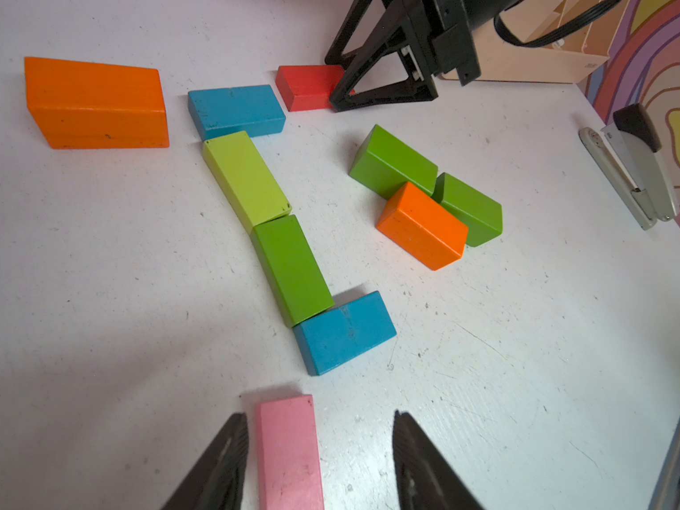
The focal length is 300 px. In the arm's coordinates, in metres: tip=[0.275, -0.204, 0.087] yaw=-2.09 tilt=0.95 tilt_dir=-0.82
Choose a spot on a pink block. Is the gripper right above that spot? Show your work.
Pink block: pixel (288, 453)
Going straight down, the gripper lands at: (271, 420)
Offset right in the picture ≈ 0.009 m
Offset up in the picture ≈ -0.013 m
Picture right, in the arm's axes = (cos(yaw), sin(yaw)) = (cos(-2.09), sin(-2.09)) = (-0.496, -0.868)
Picture up, in the arm's axes = (-sin(yaw), cos(yaw)) = (0.868, -0.496)
Move = offset right · picture right + offset up · picture up = 0.009 · (-0.496, -0.868) + (-0.013) · (0.868, -0.496) = (-0.016, -0.001) m
Goal = tip + move = (0.275, -0.204) + (-0.016, -0.001) = (0.259, -0.205) m
Length of the move = √((-0.016)² + (-0.001)²) = 0.016 m
Lined up (within 0.02 m)? 0.016 < 0.02, so yes
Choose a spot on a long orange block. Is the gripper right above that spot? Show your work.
Long orange block: pixel (96, 106)
Going straight down, the gripper lands at: (271, 420)
Offset right in the picture ≈ -0.104 m
Offset up in the picture ≈ 0.136 m
Picture right, in the arm's axes = (cos(yaw), sin(yaw)) = (cos(-2.09), sin(-2.09)) = (-0.496, -0.868)
Picture up, in the arm's axes = (-sin(yaw), cos(yaw)) = (0.868, -0.496)
Move = offset right · picture right + offset up · picture up = -0.104 · (-0.496, -0.868) + 0.136 · (0.868, -0.496) = (0.170, 0.023) m
Goal = tip + move = (0.275, -0.204) + (0.170, 0.023) = (0.445, -0.181) m
Length of the move = √(0.170² + 0.023²) = 0.172 m
Lined up (within 0.02 m)? 0.172 ≥ 0.02, so no
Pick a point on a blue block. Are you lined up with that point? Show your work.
Blue block: pixel (344, 331)
Going straight down, the gripper lands at: (271, 420)
Offset right in the picture ≈ 0.041 m
Offset up in the picture ≈ 0.044 m
Picture right, in the arm's axes = (cos(yaw), sin(yaw)) = (cos(-2.09), sin(-2.09)) = (-0.496, -0.868)
Picture up, in the arm's axes = (-sin(yaw), cos(yaw)) = (0.868, -0.496)
Move = offset right · picture right + offset up · picture up = 0.041 · (-0.496, -0.868) + 0.044 · (0.868, -0.496) = (0.018, -0.057) m
Goal = tip + move = (0.275, -0.204) + (0.018, -0.057) = (0.293, -0.261) m
Length of the move = √(0.018² + (-0.057)²) = 0.060 m
Lined up (within 0.02 m)? 0.060 ≥ 0.02, so no
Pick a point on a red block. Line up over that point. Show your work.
Red block: pixel (306, 85)
Going straight down, the gripper lands at: (271, 420)
Offset right in the picture ≈ 0.011 m
Offset up in the picture ≈ 0.218 m
Picture right, in the arm's axes = (cos(yaw), sin(yaw)) = (cos(-2.09), sin(-2.09)) = (-0.496, -0.868)
Picture up, in the arm's axes = (-sin(yaw), cos(yaw)) = (0.868, -0.496)
Move = offset right · picture right + offset up · picture up = 0.011 · (-0.496, -0.868) + 0.218 · (0.868, -0.496) = (0.184, -0.118) m
Goal = tip + move = (0.275, -0.204) + (0.184, -0.118) = (0.459, -0.322) m
Length of the move = √(0.184² + (-0.118)²) = 0.219 m
Lined up already (within 0.02 m)? 0.219 ≥ 0.02, so no
